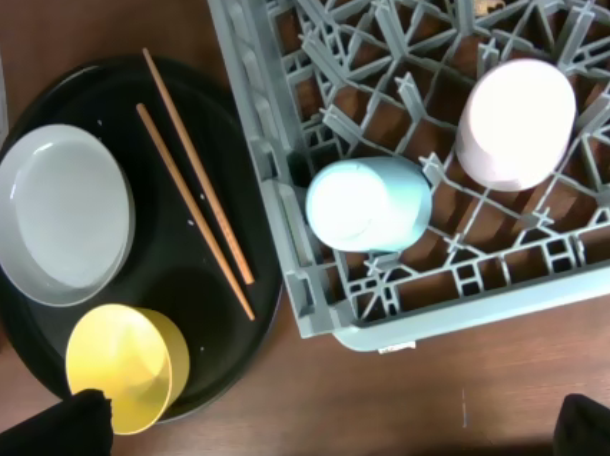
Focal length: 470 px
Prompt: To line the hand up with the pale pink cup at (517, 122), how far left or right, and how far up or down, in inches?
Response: right 4.1 and up 1.0

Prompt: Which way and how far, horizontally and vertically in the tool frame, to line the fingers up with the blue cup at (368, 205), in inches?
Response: right 0.9 and down 1.0

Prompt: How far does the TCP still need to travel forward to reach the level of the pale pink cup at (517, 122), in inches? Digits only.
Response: 7.7

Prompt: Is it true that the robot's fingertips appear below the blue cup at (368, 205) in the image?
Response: yes

